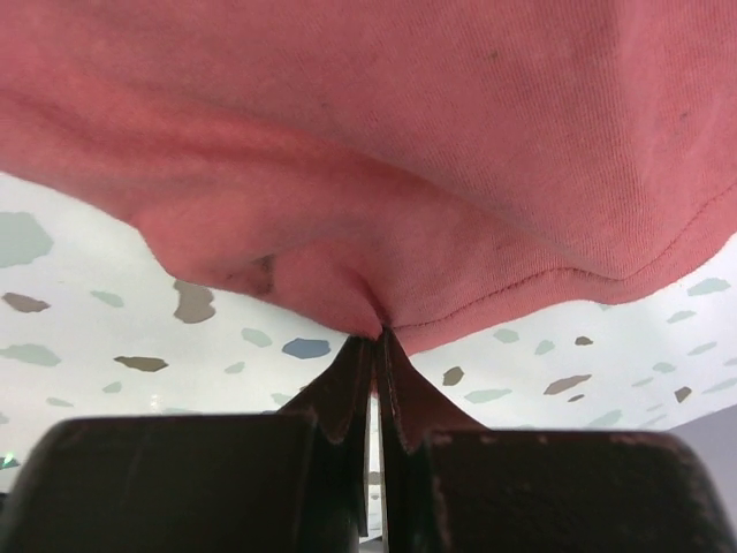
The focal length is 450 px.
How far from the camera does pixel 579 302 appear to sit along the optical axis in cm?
15.4

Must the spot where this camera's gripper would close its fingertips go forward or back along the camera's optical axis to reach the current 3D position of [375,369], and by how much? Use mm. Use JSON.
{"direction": "back", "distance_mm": 39}

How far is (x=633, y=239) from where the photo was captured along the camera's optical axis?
0.12 metres

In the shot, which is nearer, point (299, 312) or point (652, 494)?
point (652, 494)

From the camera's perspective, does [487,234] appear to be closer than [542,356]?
Yes

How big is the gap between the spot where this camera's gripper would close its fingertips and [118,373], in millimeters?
86

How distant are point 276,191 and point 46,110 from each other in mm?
46

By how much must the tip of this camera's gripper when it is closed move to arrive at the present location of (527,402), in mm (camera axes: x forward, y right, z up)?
(57, 70, -36)

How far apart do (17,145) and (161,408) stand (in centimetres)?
11.2

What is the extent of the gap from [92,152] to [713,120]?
138 mm

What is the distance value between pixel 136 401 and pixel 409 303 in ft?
0.35

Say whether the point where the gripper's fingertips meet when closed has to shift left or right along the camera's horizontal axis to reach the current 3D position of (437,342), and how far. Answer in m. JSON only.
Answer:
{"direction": "right", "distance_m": 0.022}

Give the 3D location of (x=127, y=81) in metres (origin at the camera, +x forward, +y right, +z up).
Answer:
(0.084, -0.047, 0.038)

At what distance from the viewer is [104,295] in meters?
0.12

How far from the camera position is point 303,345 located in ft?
0.50

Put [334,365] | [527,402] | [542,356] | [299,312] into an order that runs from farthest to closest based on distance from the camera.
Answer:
[527,402], [542,356], [299,312], [334,365]

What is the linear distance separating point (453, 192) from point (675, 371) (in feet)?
0.53

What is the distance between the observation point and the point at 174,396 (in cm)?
16.5

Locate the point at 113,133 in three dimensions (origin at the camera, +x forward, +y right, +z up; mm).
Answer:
(90, -53, 30)

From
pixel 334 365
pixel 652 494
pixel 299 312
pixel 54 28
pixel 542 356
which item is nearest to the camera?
pixel 652 494

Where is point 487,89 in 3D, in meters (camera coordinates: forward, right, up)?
(0.093, 0.023, 0.040)

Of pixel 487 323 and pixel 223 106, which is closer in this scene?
pixel 223 106

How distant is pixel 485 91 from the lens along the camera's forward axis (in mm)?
93

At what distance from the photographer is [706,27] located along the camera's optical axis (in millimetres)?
91

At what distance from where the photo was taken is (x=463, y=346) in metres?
0.17

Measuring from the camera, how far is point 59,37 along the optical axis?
77 millimetres

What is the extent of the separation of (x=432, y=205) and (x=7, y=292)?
4.48 inches
